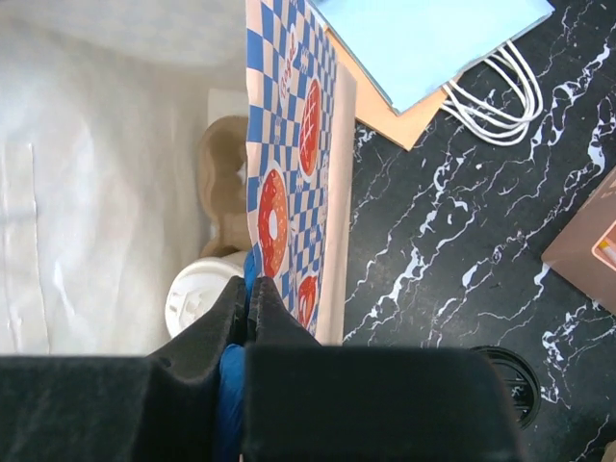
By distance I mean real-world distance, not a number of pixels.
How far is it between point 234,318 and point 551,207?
0.466 m

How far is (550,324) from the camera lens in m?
0.455

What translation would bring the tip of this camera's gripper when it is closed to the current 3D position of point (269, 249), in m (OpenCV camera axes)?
(0.006, -0.012, 0.006)

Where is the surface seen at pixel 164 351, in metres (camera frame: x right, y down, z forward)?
(-0.028, 0.023, 0.077)

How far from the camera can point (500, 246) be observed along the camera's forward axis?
0.467m

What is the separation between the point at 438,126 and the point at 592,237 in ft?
0.620

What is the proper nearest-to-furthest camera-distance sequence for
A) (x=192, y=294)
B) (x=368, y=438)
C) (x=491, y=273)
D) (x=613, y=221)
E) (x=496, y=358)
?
1. (x=368, y=438)
2. (x=192, y=294)
3. (x=613, y=221)
4. (x=496, y=358)
5. (x=491, y=273)

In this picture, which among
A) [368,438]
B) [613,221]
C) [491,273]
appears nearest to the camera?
[368,438]

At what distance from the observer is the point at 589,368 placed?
447 mm

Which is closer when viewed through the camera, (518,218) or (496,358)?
(496,358)

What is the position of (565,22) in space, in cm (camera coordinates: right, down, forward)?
(29.0, -23.6, 49.7)

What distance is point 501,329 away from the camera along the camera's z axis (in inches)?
17.95

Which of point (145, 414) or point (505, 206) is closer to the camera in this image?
point (145, 414)

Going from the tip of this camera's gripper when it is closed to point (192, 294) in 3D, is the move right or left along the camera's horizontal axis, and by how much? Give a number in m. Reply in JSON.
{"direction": "left", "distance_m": 0.062}

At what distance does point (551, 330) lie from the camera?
0.454 meters

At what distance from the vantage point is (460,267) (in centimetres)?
46.6

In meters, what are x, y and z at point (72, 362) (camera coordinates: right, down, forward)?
(-0.019, 0.011, 0.032)

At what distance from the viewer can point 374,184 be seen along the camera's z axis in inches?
18.99

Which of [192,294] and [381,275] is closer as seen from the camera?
[192,294]

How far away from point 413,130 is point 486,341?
0.242 meters

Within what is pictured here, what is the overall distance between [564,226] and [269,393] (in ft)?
1.691

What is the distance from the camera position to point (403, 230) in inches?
18.67

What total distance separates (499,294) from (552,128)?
0.193 meters

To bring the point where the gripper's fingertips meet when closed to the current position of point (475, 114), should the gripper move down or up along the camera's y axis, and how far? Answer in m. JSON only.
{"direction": "up", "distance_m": 0.145}

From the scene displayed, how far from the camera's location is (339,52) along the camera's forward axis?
50.1cm

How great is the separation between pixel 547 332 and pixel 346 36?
39.2 cm

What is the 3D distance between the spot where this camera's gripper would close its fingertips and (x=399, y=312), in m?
0.344
